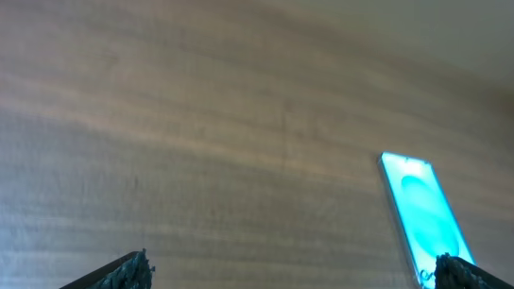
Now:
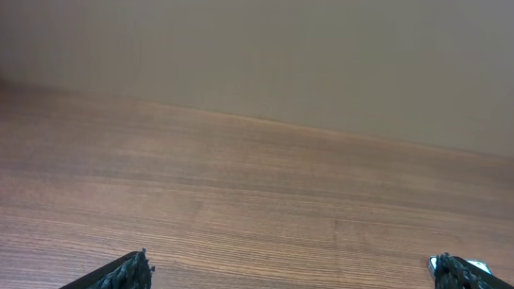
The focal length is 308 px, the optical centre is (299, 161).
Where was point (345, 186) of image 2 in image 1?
[301, 68]
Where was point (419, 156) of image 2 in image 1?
[382, 53]
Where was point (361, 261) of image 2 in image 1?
[310, 148]
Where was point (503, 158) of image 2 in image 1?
[460, 72]
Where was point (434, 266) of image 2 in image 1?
[383, 163]
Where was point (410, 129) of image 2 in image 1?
[379, 21]
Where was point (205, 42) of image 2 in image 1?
out of view
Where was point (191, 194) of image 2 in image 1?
[103, 42]
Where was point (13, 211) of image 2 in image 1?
out of view
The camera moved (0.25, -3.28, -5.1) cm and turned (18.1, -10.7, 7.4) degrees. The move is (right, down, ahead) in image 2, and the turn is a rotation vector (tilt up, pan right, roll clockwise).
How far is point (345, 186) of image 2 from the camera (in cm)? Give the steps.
Match in image 1: (301, 68)
Lens distortion: small
Corrected for the turn = (301, 68) rotated by (-18.1, 10.7, -7.4) degrees = (353, 164)
Disparity in y = 164 − 186 = -22 px
Pixels from centre = 164 − 161 = 3 px
Depth = (focal length × move down − pixels from centre × move ahead) / disparity = (308 × (-3.28) − 3 × (-5.1)) / (-22) = (-1010.24 − (-15.3)) / (-22) = -994.94 / (-22) = 45.2 cm
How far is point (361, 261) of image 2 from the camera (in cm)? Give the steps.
Match in image 1: (310, 148)
Lens distortion: small
Corrected for the turn = (310, 148) rotated by (-18.1, 10.7, -7.4) degrees = (375, 243)
Disparity in y = 243 − 261 = -18 px
Pixels from centre = 243 − 161 = 82 px
Depth = (focal length × move down − pixels from centre × move ahead) / disparity = (308 × (-3.28) − 82 × (-5.1)) / (-18) = (-1010.24 − (-418.2)) / (-18) = -592.04 / (-18) = 32.9 cm
